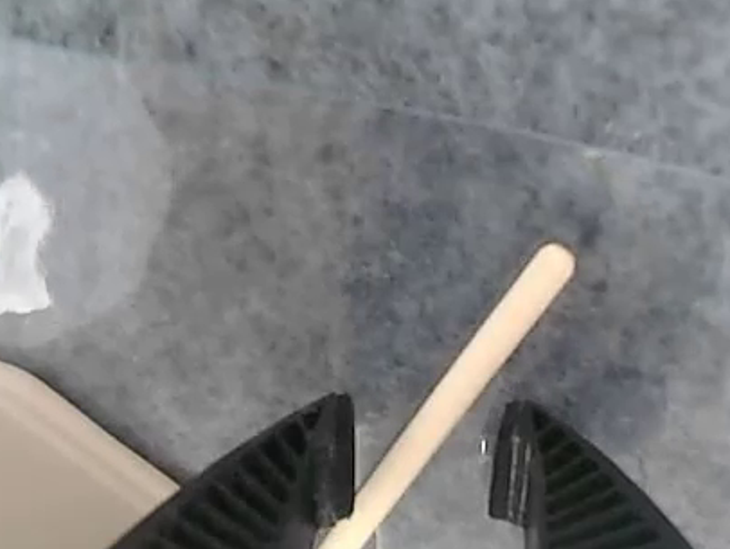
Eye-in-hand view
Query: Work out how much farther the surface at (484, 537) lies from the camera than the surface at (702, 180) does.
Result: 2.0cm.
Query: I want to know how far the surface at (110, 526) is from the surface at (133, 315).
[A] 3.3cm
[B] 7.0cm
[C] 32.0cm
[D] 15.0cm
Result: A
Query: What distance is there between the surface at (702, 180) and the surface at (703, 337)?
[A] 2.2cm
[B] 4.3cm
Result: A
